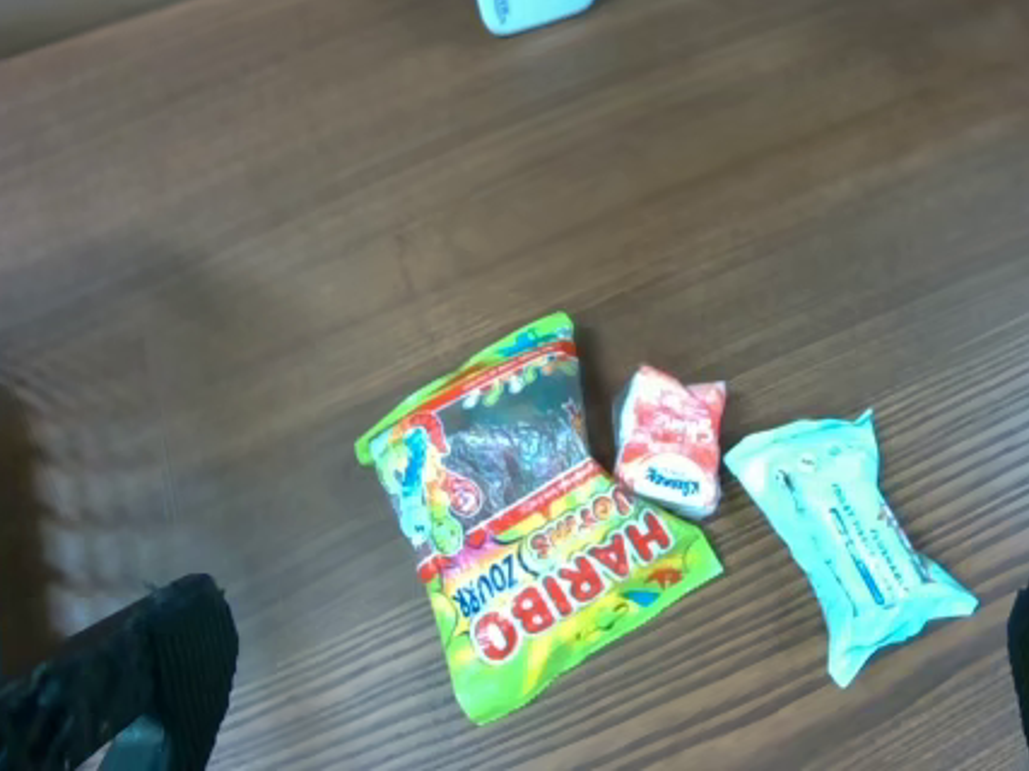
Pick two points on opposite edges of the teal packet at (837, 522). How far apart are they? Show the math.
Actual size ~ 11.6 cm
Opposite edges: (783, 427), (904, 638)
Size in the image = sqrt((904 - 783)**2 + (638 - 427)**2) = 243 px
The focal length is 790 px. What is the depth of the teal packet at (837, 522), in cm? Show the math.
Distance = focal length * actual size / size in the image = 790 * 11.6 / 243 = 37.7 cm
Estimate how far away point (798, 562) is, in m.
0.391
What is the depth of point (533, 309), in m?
0.478
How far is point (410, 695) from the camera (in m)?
0.387
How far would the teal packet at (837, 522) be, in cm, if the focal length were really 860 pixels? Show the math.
Distance = focal length * actual size / size in the image = 860 * 11.6 / 243 = 41.1 cm
